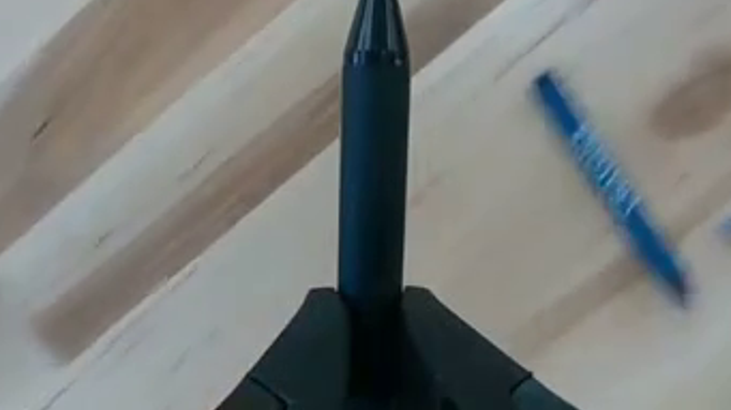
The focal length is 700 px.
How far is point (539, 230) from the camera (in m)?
0.23
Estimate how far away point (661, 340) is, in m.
0.23
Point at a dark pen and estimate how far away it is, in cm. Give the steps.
Location: (607, 179)
Endpoints: (538, 78), (687, 298)
Size in the image = √((687 - 538)² + (298 - 78)²) = 266 px
Physical size ≈ 8.8 cm
Depth = focal length · physical size / size in the image = 700 · 8.8 / 266 = 23.2 cm
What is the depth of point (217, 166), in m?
0.23
